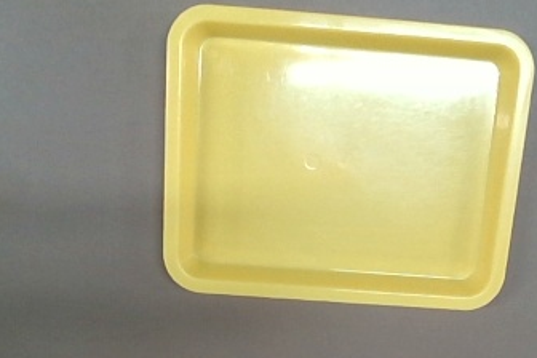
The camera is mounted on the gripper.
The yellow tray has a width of 332 mm.
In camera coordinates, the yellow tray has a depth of 600 mm.
